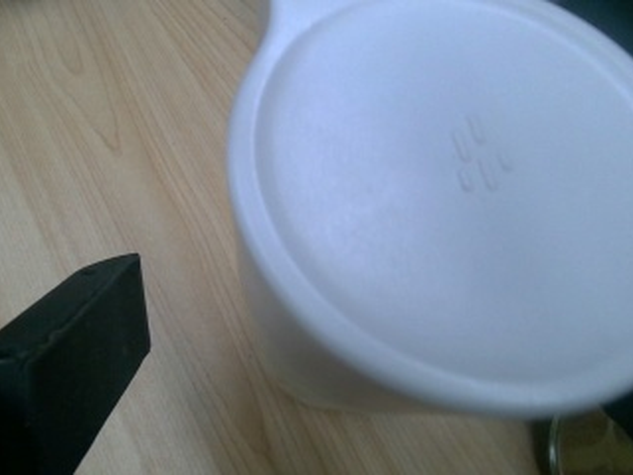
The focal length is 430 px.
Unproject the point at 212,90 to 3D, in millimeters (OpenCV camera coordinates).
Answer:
(-56, -79, 229)

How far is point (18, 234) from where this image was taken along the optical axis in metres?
0.189

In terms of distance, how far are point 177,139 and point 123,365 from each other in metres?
0.159

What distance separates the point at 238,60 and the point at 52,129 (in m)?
0.103

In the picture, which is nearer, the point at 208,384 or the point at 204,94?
the point at 208,384

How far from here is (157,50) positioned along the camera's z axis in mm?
235

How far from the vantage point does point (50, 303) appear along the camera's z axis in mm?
69

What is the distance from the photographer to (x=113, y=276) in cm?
7.6

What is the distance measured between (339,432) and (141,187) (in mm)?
143

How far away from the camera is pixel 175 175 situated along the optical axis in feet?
0.685

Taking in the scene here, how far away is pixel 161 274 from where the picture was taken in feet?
0.626

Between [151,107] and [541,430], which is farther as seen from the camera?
[151,107]

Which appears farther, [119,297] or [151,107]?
[151,107]

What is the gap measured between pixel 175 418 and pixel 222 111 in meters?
0.150

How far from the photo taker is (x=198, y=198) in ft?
0.676

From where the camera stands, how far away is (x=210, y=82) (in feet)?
0.759

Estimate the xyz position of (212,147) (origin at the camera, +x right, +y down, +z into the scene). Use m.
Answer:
(-0.053, -0.046, 0.217)
